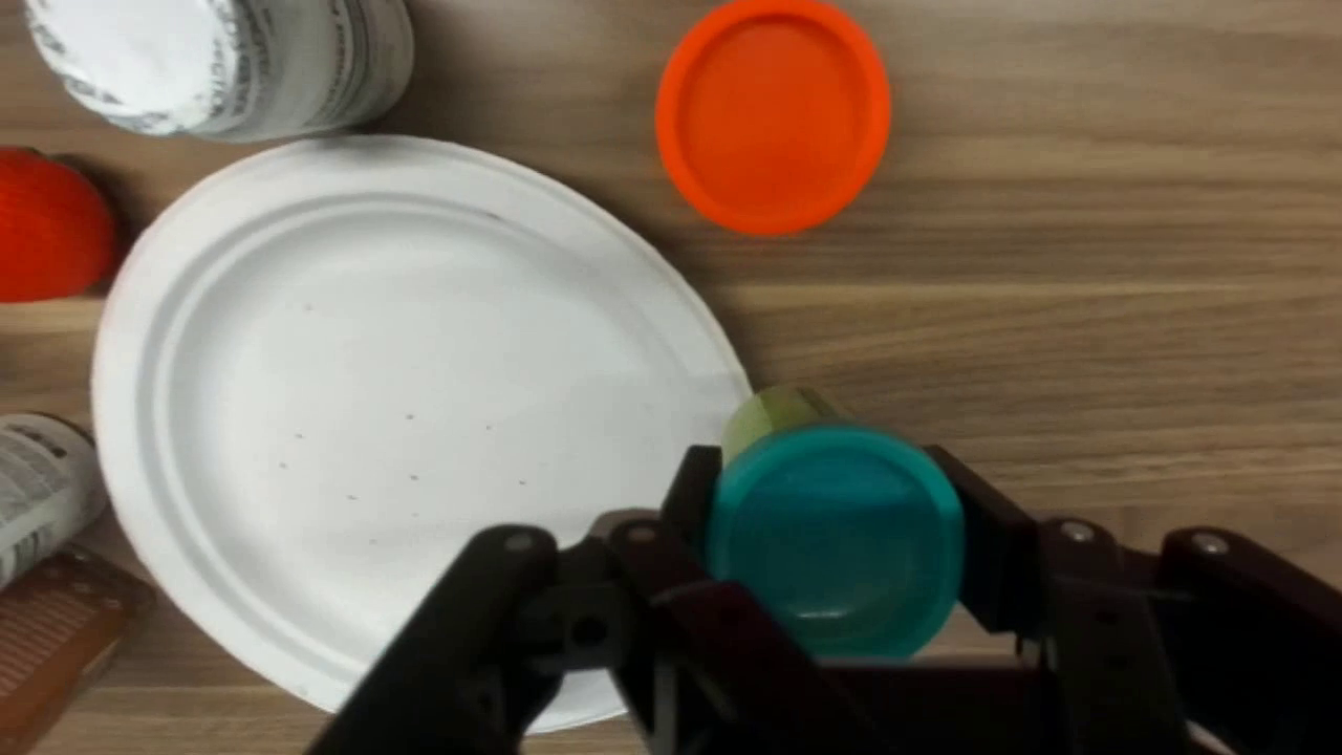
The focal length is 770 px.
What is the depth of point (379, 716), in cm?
8.5
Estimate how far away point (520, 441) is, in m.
0.263
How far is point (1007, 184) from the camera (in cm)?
22.5
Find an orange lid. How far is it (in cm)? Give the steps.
Location: (775, 114)
Edge pixels: (655, 117), (890, 117)
Apparent size = 890 - 655 = 235 px
Real size ≈ 5.1 cm
Distance = focal length * real size / apparent size = 770 * 5.1 / 235 = 16.7 cm
